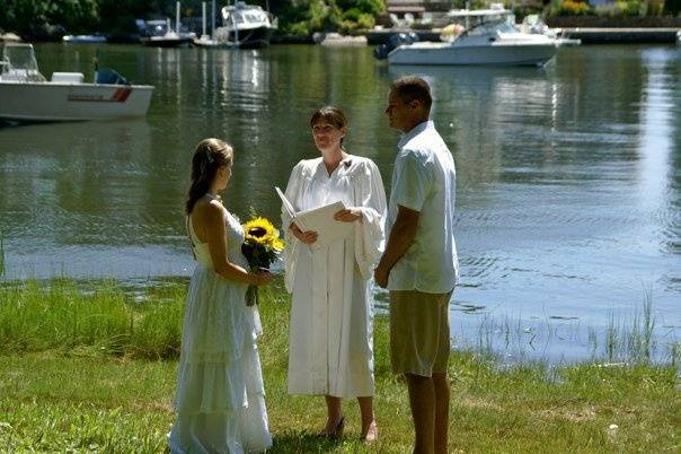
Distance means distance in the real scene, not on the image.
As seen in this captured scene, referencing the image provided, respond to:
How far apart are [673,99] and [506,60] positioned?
22410mm

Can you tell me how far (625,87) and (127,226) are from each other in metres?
32.1

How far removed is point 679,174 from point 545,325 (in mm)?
12700

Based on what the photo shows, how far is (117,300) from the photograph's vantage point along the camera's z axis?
10.7 m

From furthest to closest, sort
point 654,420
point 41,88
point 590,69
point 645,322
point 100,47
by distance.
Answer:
point 100,47 → point 590,69 → point 41,88 → point 645,322 → point 654,420

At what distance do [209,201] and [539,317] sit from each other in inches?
266

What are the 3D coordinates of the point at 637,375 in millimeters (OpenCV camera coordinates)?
(2131, 1063, 9336)

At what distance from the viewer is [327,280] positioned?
275 inches

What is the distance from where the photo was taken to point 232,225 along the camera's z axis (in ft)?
20.9

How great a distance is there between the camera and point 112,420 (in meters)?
6.77

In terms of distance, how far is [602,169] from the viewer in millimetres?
24469

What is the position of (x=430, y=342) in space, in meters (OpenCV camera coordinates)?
(0.42, 0.55, 6.16)

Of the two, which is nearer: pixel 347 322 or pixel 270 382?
pixel 347 322

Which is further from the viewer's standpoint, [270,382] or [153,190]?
[153,190]

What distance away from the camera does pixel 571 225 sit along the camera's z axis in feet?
59.7

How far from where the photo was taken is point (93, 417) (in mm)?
6809

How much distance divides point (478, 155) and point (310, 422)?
19866 millimetres

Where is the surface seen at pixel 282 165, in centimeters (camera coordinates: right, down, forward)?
(-109, -116, 2450)

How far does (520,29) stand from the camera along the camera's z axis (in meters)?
68.3

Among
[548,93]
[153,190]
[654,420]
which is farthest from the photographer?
[548,93]

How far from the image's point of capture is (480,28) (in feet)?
214

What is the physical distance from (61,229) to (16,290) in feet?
20.1

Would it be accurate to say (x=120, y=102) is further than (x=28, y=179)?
Yes
